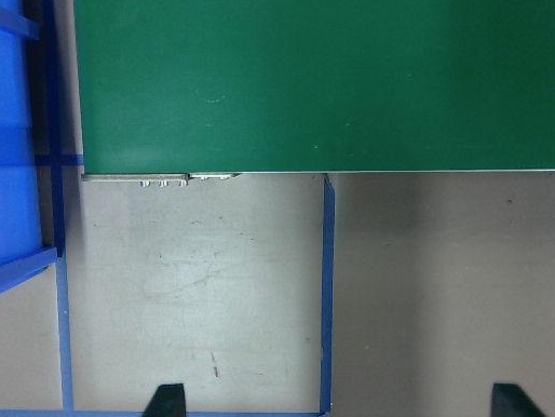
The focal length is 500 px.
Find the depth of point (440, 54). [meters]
0.360
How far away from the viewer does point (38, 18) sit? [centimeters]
43.7
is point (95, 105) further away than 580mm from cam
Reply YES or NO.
NO
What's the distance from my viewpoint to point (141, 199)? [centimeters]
45.2
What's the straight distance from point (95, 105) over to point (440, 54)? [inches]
10.0
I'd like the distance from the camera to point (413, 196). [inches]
17.3
